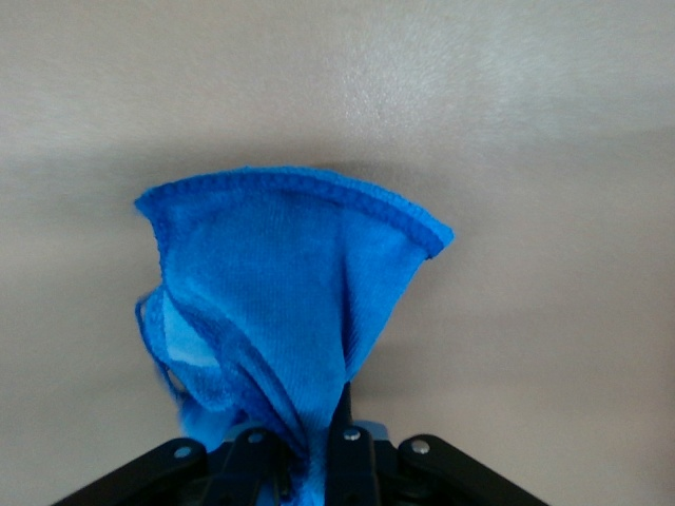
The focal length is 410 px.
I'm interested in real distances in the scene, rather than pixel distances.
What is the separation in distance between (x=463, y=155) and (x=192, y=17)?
106 mm

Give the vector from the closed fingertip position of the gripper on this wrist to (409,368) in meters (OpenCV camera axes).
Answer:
(0.041, -0.010, 0.013)

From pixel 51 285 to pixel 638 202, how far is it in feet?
0.77

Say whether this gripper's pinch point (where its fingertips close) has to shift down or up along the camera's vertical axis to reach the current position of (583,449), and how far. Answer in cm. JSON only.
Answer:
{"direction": "down", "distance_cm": 3.1}

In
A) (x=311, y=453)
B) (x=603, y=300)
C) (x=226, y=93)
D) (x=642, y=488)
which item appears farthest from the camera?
(x=642, y=488)

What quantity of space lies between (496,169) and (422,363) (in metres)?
0.09

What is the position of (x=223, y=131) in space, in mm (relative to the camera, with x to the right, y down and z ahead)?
(-43, -45, 148)

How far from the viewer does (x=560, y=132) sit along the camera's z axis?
14.8 centimetres

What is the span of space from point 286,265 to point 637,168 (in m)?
0.14

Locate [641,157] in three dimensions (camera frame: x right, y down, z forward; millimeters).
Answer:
(113, -36, 151)

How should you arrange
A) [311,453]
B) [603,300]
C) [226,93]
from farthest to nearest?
[603,300]
[226,93]
[311,453]

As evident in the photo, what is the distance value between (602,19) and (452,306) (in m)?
0.11

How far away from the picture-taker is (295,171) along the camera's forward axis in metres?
0.14

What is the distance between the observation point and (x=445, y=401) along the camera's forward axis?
0.594 ft

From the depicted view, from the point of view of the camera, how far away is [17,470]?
7.59 inches

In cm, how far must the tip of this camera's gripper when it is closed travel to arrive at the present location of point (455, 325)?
6.7

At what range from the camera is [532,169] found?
15.2cm

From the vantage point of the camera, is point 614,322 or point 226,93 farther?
point 614,322

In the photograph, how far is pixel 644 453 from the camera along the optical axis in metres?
0.19

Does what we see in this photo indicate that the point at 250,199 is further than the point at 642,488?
No

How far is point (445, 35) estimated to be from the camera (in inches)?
5.48

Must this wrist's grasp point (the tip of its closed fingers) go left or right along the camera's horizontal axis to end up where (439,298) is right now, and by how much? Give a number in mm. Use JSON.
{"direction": "right", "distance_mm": 51}

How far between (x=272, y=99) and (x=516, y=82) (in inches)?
3.41

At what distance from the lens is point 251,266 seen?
13.2cm

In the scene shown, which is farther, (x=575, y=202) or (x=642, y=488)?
(x=642, y=488)

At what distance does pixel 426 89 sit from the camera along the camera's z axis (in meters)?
0.14

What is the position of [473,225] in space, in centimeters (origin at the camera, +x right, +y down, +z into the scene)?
(5.2, -1.1, 15.8)
